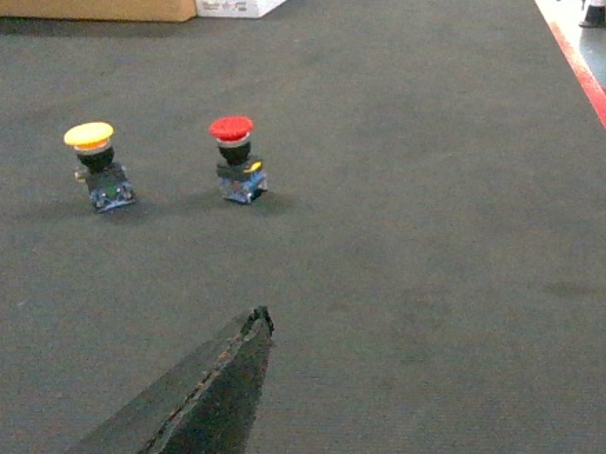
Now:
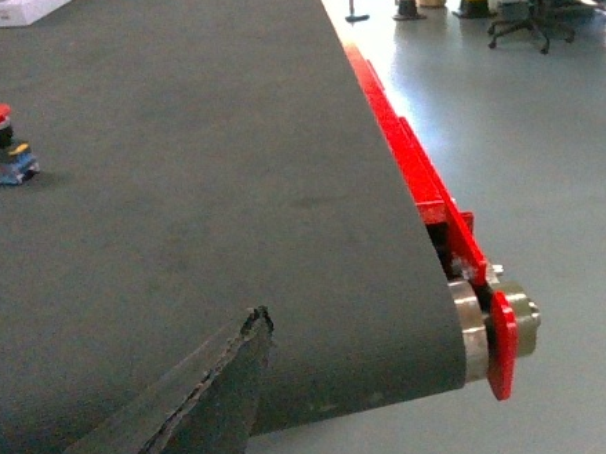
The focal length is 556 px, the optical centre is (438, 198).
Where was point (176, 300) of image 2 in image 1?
[416, 413]
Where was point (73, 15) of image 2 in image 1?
[299, 10]
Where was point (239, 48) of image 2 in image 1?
[458, 61]
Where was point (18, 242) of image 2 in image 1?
[245, 283]
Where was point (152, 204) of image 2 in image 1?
[381, 257]
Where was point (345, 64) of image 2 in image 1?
[580, 92]
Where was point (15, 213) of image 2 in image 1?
[243, 242]
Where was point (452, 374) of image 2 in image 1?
out of view
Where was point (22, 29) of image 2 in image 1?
[255, 21]
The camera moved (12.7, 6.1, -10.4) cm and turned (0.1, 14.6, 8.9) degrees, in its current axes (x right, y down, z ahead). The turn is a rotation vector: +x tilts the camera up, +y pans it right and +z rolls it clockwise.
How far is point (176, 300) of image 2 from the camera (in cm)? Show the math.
Match in image 1: (416, 413)
Lens distortion: small
With the camera's turn undone = (416, 413) rotated by (-0.1, -14.6, -8.9) degrees = (306, 434)
Disparity in y = 434 - 300 = 134 px
Pixels from centre = 434 - 198 = 236 px
Depth = (focal length * move down - pixels from centre * move ahead) / disparity = (556 * 6.1 - 236 * (-10.4)) / 134 = (3391.6 - (-2454.4)) / 134 = 5846 / 134 = 43.6 cm
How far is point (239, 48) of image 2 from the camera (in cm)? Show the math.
Match in image 1: (458, 61)
Lens distortion: small
With the camera's turn undone = (458, 61) rotated by (-0.1, -14.6, -8.9) degrees = (293, 68)
Disparity in x = 293 - 239 = 54 px
Pixels from centre = 293 - 438 = -145 px
Depth = (focal length * move right - pixels from centre * move ahead) / disparity = (556 * 12.7 - (-145) * (-10.4)) / 54 = (7061.2 - 1508) / 54 = 5553.2 / 54 = 102.8 cm
